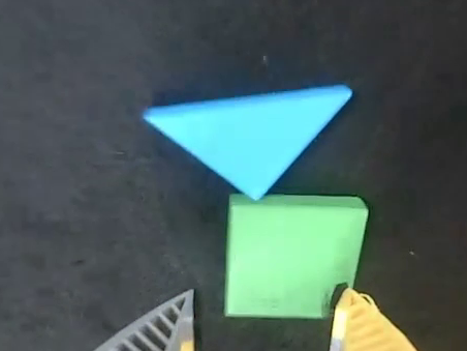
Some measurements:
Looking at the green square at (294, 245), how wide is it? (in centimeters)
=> 3.5 centimeters
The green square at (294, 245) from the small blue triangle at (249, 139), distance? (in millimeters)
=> 32 millimeters
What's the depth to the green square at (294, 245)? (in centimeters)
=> 12.6 centimeters
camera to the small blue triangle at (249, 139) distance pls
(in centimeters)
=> 11.0 centimeters
